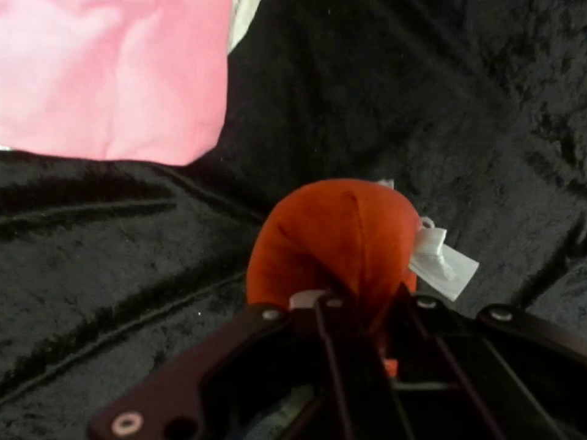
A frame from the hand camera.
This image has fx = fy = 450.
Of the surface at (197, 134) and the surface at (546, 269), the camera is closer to the surface at (197, 134).
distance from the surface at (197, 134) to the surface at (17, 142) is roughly 0.10 m
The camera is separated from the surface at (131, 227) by 0.30 m.
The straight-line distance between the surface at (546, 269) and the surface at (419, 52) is 0.20 m.
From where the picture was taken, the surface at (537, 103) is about 0.33 m away.
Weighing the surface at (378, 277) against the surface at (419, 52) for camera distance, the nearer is the surface at (378, 277).
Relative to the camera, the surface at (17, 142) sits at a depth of 0.25 m.
